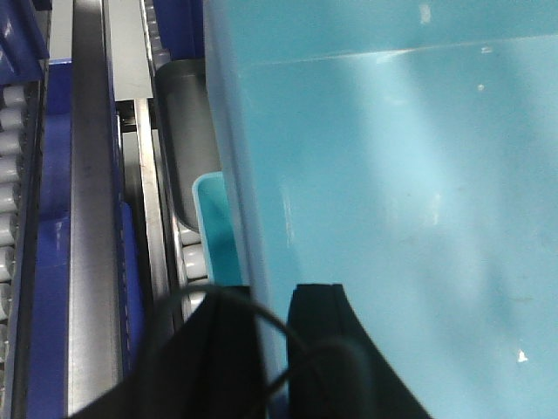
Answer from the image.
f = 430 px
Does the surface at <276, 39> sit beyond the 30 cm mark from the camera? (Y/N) N
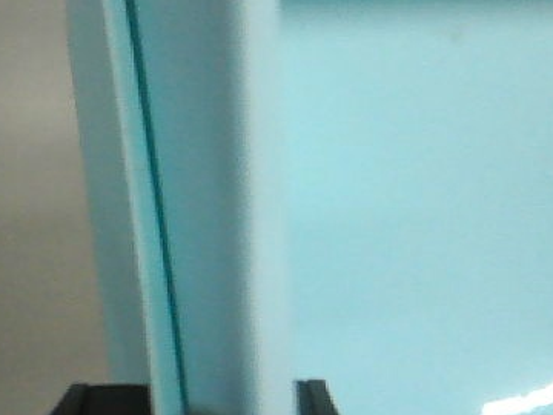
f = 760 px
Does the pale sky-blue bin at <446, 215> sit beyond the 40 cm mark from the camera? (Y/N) N
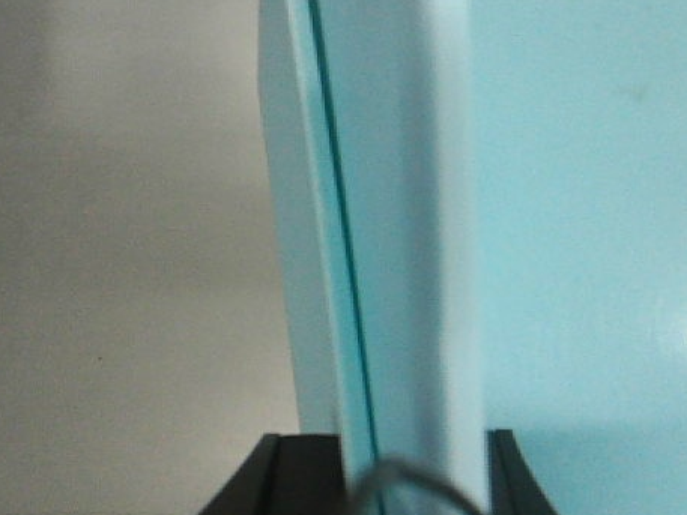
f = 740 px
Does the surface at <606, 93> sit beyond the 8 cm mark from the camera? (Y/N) Y
